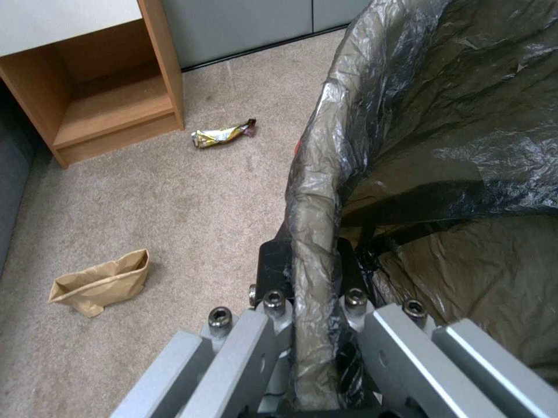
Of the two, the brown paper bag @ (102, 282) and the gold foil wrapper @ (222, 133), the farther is the gold foil wrapper.
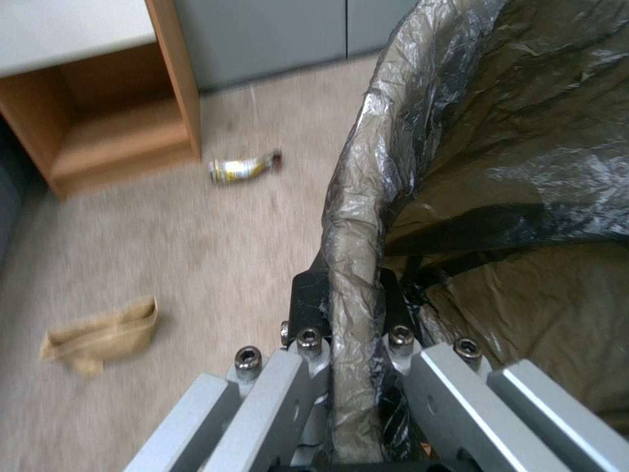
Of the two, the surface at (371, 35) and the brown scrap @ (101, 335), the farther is the surface at (371, 35).
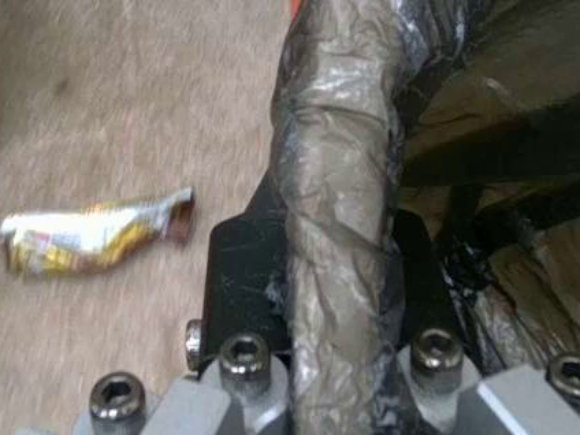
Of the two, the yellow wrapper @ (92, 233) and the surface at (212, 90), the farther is the surface at (212, 90).
